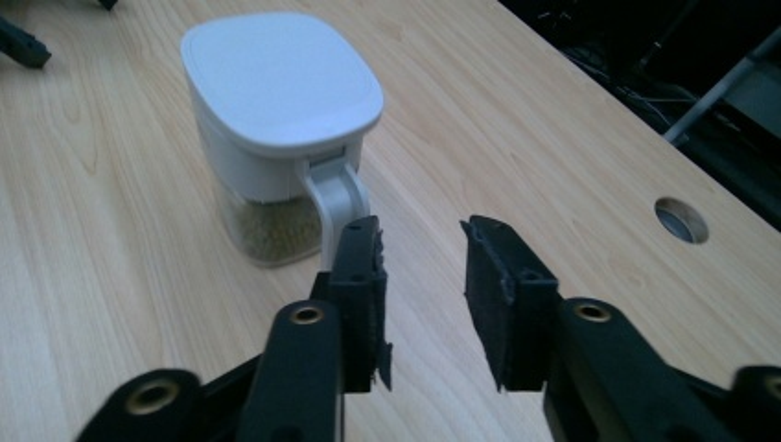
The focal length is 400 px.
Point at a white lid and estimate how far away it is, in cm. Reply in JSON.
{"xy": [282, 80], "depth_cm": 17.1}
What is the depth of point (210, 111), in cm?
15.5
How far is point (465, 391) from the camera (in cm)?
22.4
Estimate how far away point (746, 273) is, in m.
0.321
